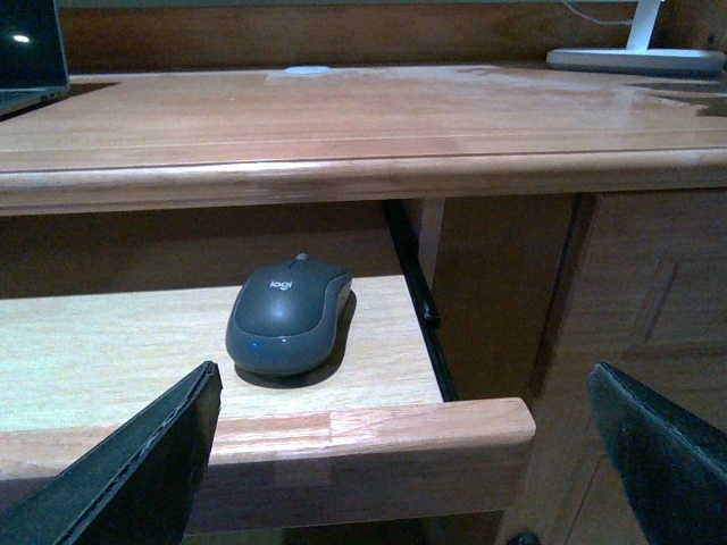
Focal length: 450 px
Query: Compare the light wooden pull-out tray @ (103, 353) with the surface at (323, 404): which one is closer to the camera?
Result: The surface at (323, 404)
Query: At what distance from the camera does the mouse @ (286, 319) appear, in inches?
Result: 8.3 in
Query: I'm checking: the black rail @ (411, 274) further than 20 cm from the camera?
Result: Yes
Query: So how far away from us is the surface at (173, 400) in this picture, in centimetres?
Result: 8.5 cm
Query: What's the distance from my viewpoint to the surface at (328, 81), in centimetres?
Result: 54.2 cm
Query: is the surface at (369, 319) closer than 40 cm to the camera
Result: Yes
